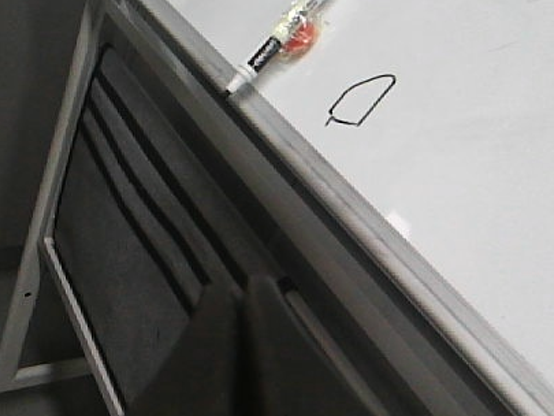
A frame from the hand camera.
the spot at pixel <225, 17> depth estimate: 545mm
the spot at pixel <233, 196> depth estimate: 581mm
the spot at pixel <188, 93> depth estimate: 592mm
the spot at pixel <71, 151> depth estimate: 835mm
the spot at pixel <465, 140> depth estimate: 400mm
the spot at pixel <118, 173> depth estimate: 720mm
